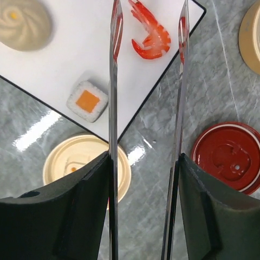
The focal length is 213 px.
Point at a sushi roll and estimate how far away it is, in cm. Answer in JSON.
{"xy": [87, 101], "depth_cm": 25.3}
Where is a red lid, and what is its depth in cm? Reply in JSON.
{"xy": [230, 157], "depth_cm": 32.6}
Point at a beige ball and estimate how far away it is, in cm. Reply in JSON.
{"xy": [19, 22], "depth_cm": 21.5}
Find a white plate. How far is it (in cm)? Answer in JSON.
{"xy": [51, 65], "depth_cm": 25.8}
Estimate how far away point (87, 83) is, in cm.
25.4
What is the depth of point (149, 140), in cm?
31.6
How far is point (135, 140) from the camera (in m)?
0.312
